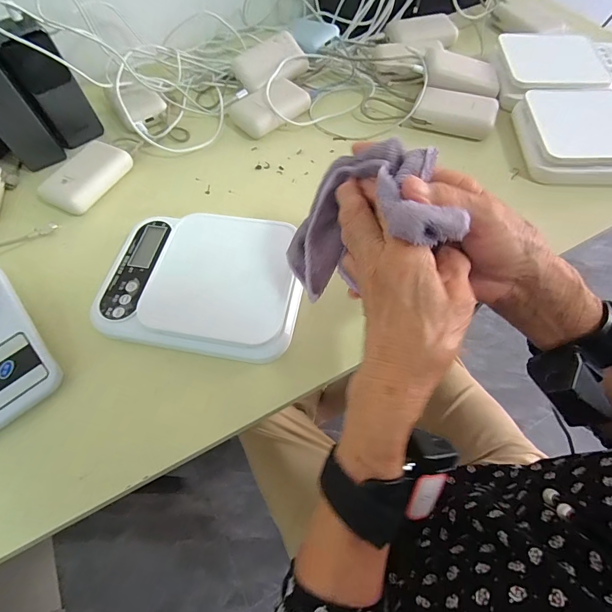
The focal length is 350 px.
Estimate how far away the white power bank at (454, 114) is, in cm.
45.9
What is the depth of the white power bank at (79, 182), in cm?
43.0
